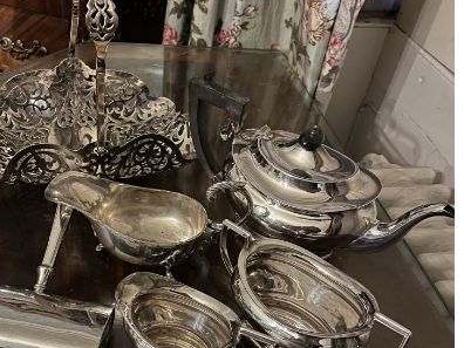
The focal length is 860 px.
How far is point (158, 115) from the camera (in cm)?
99.1
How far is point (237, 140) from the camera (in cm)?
84.7
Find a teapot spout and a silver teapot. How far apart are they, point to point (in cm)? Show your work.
Teapot spout: pixel (398, 226), depth ≈ 79.1 cm
Silver teapot: pixel (298, 183), depth ≈ 79.1 cm
Difference across the image ≈ 10.1 cm
Depth difference = 79.1 − 79.1 = 0.0 cm
Total distance = √(difference across the image² + depth difference²) = √(10.1² + 0.0²) = 10.1 cm
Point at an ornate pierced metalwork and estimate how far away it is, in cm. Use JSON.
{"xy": [67, 128], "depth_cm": 97.8}
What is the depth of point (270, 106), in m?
1.080
